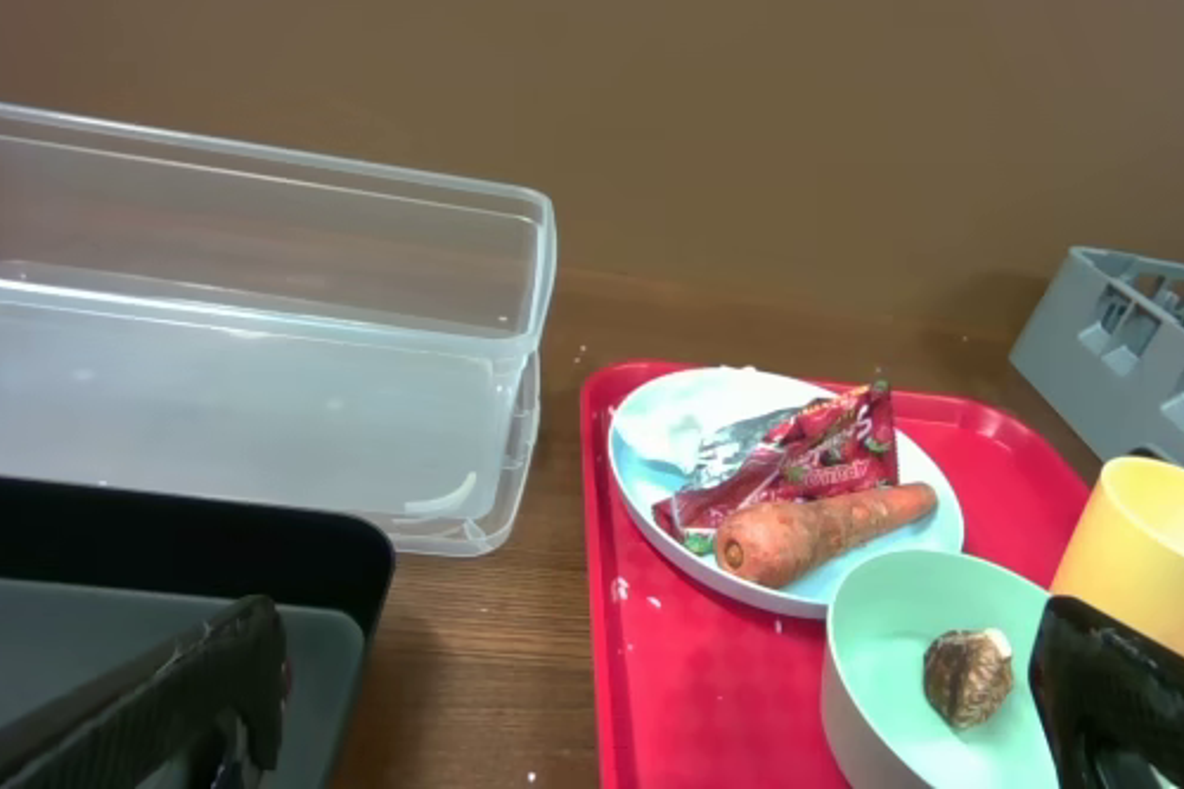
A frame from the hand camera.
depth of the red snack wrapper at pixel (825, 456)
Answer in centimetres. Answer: about 37.7 cm
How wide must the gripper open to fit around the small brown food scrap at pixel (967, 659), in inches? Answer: about 1.3 in
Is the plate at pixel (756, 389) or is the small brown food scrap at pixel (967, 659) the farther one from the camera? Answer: the plate
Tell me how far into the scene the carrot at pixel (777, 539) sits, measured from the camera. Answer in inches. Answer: about 12.5 in
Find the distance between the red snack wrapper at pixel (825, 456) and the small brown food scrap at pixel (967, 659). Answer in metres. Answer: about 0.116 m
